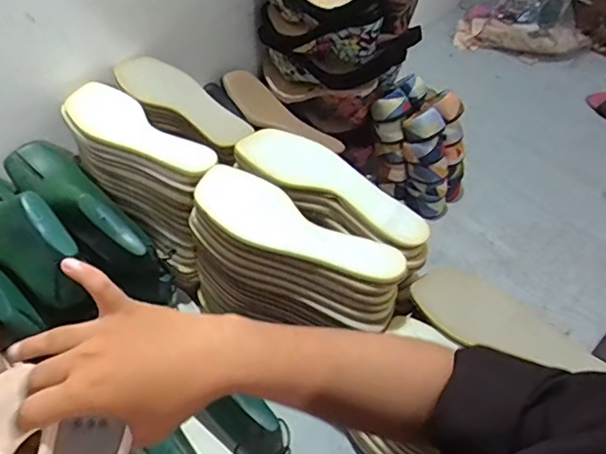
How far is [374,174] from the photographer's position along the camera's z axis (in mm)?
908

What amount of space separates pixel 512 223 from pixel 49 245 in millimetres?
711

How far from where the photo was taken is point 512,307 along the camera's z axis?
1.854 ft

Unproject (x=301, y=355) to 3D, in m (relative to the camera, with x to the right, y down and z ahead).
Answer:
(-0.001, 0.082, 0.339)

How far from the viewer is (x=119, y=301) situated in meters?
0.346

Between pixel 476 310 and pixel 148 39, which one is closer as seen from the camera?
pixel 476 310

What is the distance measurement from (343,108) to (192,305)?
38.5 cm

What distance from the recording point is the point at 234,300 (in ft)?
2.048

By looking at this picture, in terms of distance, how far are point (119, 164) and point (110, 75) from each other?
0.147 m

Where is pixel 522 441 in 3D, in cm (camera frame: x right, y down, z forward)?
(13.0, 12.7, 31.7)

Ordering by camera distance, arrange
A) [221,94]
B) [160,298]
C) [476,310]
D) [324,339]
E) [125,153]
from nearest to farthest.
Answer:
[324,339] → [476,310] → [125,153] → [160,298] → [221,94]

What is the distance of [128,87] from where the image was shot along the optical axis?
0.726 metres

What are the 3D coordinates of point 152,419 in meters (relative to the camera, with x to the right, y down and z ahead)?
(-0.092, 0.118, 0.323)

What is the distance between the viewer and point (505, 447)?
1.065 feet

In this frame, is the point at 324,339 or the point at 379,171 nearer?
the point at 324,339

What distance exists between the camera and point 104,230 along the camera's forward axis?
2.077 feet

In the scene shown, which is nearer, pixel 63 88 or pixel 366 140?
pixel 63 88

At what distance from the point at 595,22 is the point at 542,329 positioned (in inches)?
30.00

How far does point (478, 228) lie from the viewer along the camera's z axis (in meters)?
0.865

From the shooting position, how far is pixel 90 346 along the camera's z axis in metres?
0.326

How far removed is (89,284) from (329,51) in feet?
1.860

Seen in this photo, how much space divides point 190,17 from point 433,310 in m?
0.557

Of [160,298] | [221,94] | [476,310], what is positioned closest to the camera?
[476,310]
